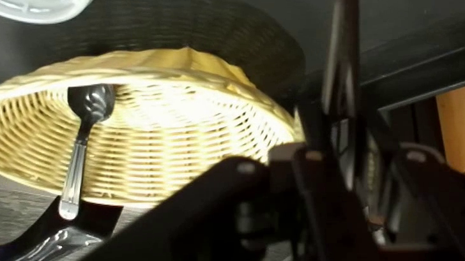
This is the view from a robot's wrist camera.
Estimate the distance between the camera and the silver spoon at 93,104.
about 13.2 in
